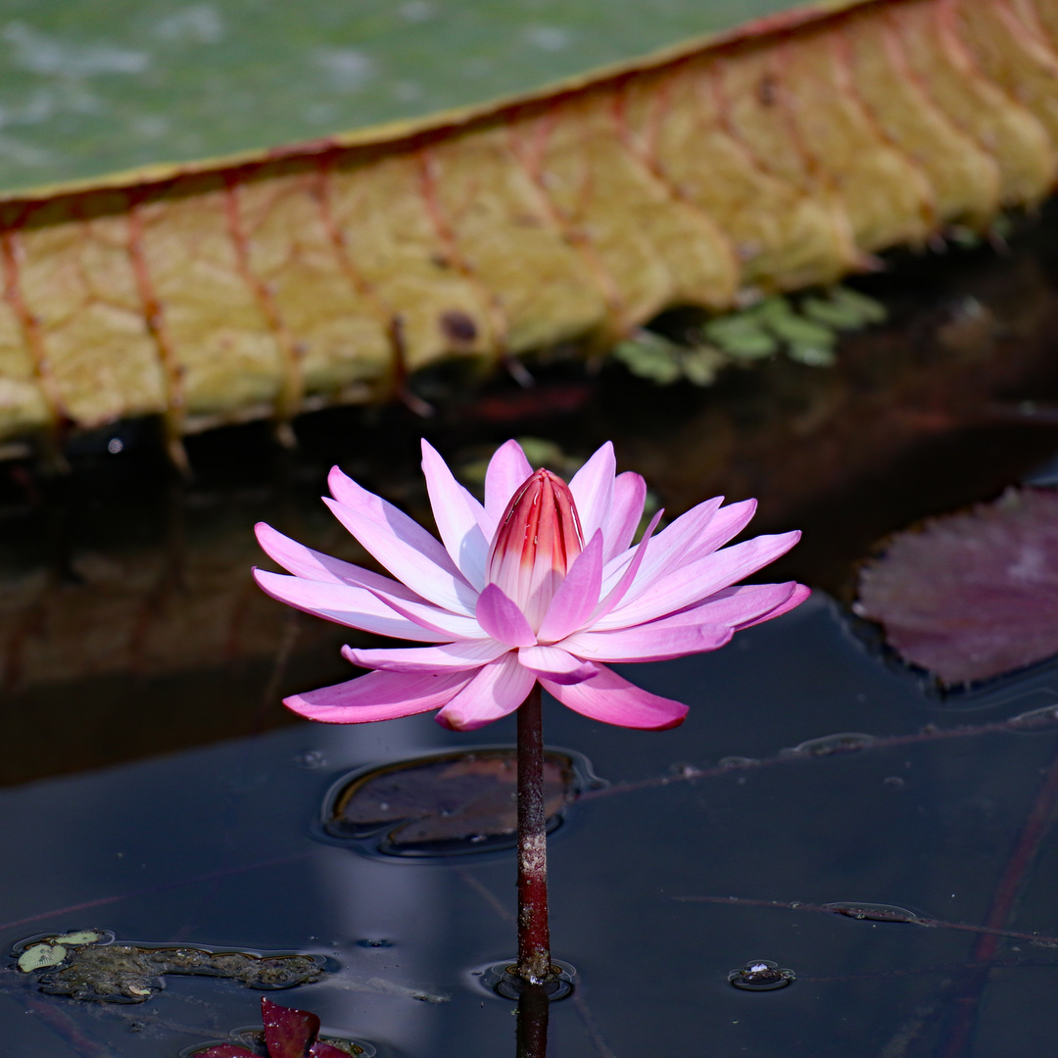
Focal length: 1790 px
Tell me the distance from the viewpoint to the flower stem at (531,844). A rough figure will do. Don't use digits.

Fifty-two centimetres

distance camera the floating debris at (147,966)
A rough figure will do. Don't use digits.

Fifty-six centimetres

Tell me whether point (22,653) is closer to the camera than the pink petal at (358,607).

No

